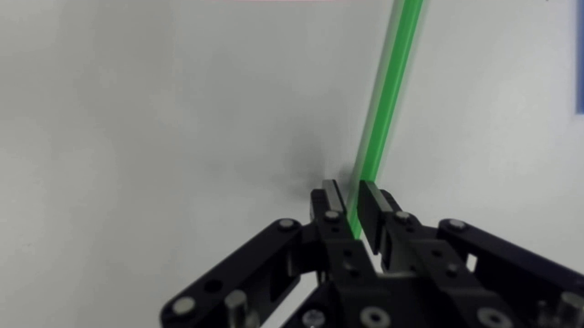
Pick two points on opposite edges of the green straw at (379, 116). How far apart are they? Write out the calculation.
Real size ~ 1.3 cm
Opposite edges: (367, 113), (391, 119)
Size in pixels = sqrt((391 - 367)**2 + (119 - 113)**2) = 25 px
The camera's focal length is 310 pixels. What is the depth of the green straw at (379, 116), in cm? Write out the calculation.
Depth = focal length * real size / size in pixels = 310 * 1.3 / 25 = 16.1 cm
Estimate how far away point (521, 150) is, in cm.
17.0
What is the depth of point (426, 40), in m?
0.153
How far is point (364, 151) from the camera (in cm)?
17.1
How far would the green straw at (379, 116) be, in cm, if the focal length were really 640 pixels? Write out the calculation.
Depth = focal length * real size / size in pixels = 640 * 1.3 / 25 = 33.3 cm
